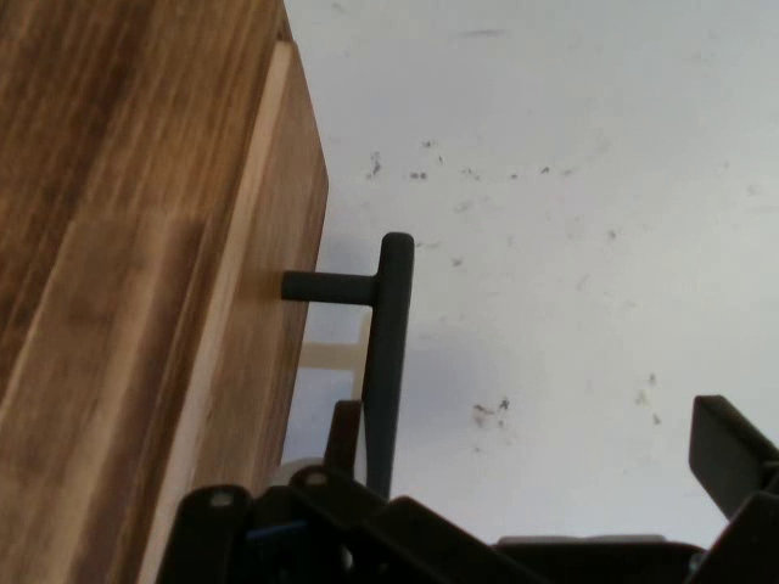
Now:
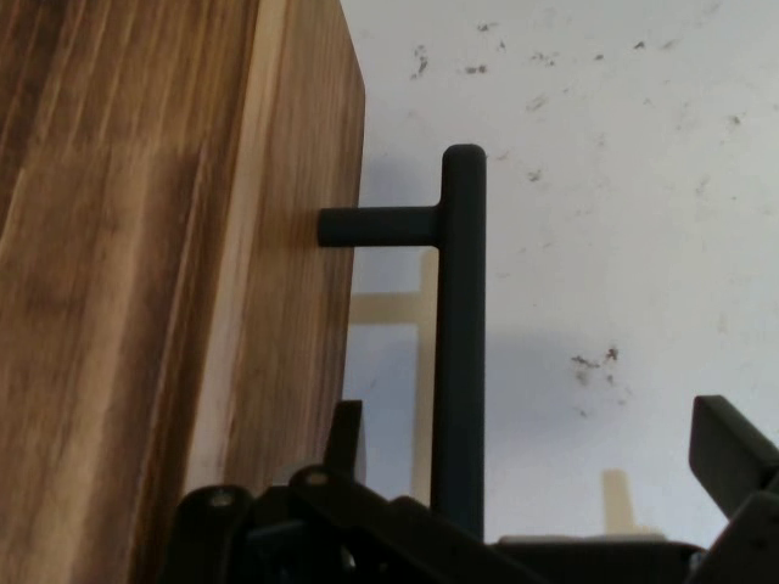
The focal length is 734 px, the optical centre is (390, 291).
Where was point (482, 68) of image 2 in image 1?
[423, 175]
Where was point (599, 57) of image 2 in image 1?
[514, 176]
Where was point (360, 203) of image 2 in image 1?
[317, 269]
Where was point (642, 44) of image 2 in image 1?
[547, 169]
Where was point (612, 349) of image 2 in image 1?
[505, 401]
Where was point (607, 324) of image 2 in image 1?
[502, 382]
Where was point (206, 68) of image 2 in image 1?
[215, 163]
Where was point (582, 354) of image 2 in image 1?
[481, 403]
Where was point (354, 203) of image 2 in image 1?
[312, 269]
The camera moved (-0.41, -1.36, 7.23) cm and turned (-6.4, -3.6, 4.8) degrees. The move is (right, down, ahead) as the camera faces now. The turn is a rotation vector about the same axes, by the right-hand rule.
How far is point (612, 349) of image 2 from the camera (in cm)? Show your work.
Match in image 1: (505, 401)
Lens distortion: small
With the camera's turn undone = (505, 401) rotated by (6.4, 3.6, -4.8) degrees = (557, 307)
Disparity in x = 557 - 612 = -55 px
Pixels from centre = 557 - 390 = 167 px
Depth = (focal length * move right - pixels from centre * move ahead) / disparity = (734 * (-0.41) - 167 * 7.23) / (-55) = (-300.94 - 1207.41) / (-55) = -1508.35 / (-55) = 27.4 cm
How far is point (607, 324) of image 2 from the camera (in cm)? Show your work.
Match in image 1: (502, 382)
Lens distortion: small
With the camera's turn undone = (502, 382) rotated by (6.4, 3.6, -4.8) degrees = (553, 289)
Disparity in x = 553 - 607 = -54 px
Pixels from centre = 553 - 390 = 163 px
Depth = (focal length * move right - pixels from centre * move ahead) / disparity = (734 * (-0.41) - 163 * 7.23) / (-54) = (-300.94 - 1178.49) / (-54) = -1479.43 / (-54) = 27.4 cm
